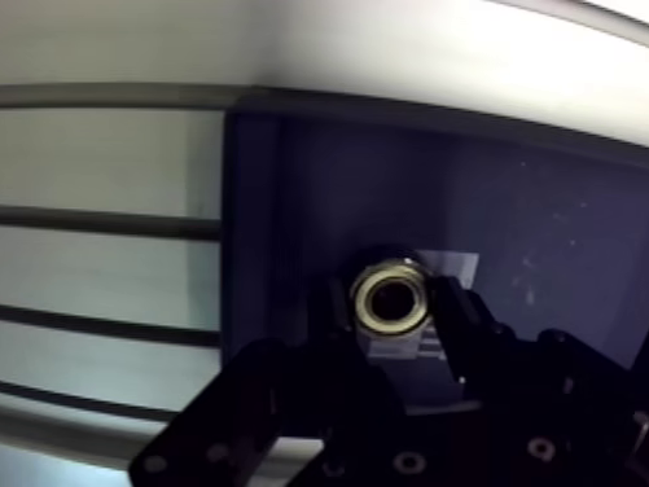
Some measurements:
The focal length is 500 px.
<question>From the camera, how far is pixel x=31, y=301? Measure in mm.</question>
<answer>around 193 millimetres</answer>
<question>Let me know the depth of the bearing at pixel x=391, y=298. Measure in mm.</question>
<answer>around 181 millimetres</answer>
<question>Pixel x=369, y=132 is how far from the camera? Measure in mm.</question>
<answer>around 163 millimetres</answer>
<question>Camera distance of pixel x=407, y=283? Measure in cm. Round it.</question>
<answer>around 18 centimetres</answer>
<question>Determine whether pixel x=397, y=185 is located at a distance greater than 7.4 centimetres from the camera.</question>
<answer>yes</answer>
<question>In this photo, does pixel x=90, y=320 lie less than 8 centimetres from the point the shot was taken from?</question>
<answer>no</answer>
